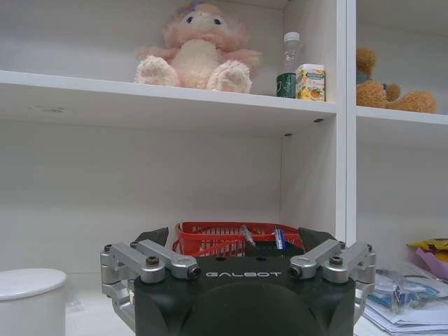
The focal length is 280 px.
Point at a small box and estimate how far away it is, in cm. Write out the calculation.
Location: (310, 75)
Edge pixels: (296, 82), (324, 82)
Apparent size = 324 - 296 = 28 px
Actual size ~ 4.9 cm
Depth = focal length * actual size / apparent size = 280 * 4.9 / 28 = 49.0 cm
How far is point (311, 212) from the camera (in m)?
0.524
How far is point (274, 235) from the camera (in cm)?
48.0
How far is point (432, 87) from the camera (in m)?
0.781
